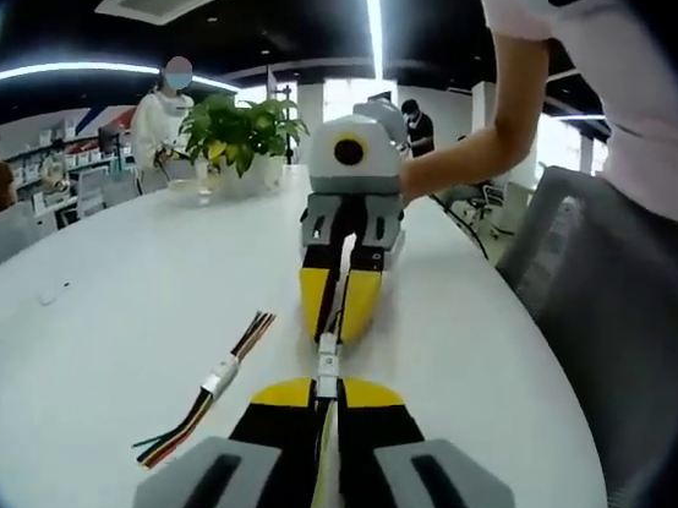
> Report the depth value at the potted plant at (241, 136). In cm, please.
I'd estimate 61.4 centimeters.
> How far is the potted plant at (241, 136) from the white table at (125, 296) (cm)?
The distance is about 53.9 centimeters.
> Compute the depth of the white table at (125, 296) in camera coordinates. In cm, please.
Estimated at 22.2 centimeters.
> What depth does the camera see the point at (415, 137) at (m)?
About 3.382 meters.
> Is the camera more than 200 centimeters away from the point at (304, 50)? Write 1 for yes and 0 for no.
1
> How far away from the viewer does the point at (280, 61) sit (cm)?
Maybe 411.3 centimeters.
